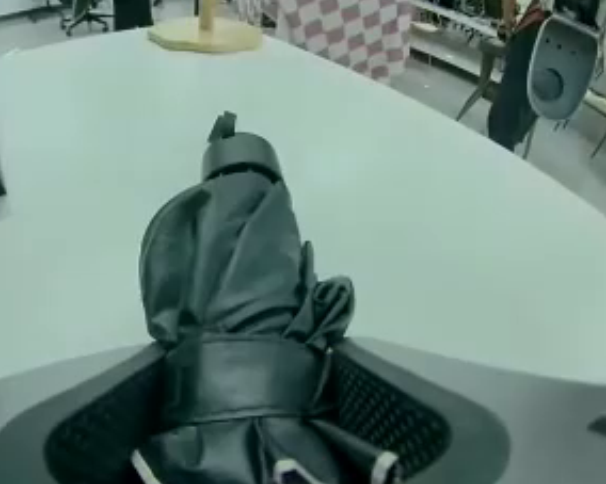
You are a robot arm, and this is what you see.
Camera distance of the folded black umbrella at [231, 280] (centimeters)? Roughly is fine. Looking through the camera, the folded black umbrella at [231, 280] is about 10 cm away.
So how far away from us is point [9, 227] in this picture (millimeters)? The distance between the lens and point [9, 227] is 126 mm.
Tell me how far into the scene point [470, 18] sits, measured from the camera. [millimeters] In this image, the depth of point [470, 18] is roughly 2841 mm.
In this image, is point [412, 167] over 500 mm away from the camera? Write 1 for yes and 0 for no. 0
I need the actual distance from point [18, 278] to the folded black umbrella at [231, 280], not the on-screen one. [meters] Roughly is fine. The estimated distance from the folded black umbrella at [231, 280] to point [18, 278] is 0.11 m.
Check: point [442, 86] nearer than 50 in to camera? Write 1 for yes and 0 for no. 0
